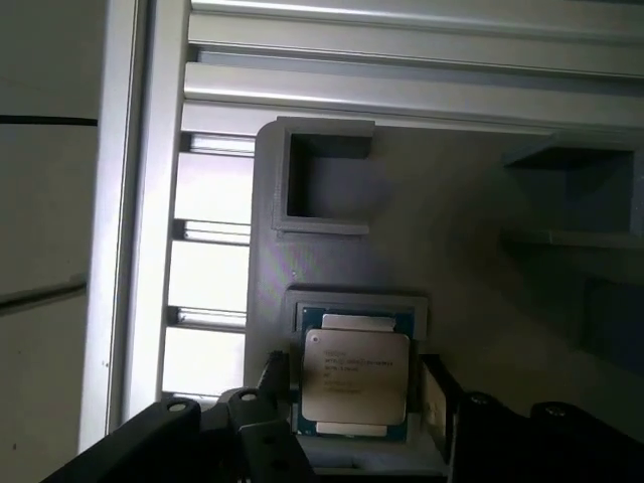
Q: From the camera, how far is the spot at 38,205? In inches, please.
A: ~39.6 inches
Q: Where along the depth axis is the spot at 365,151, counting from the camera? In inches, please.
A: ~6.2 inches
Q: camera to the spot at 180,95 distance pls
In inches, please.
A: ~6.9 inches
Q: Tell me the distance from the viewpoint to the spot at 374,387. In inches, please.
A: ~6.2 inches
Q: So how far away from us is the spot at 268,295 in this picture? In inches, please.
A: ~6.7 inches
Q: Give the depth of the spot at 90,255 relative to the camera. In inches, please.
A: ~7.1 inches
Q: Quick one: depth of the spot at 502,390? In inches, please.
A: ~6.8 inches
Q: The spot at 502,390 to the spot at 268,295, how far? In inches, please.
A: ~4.3 inches
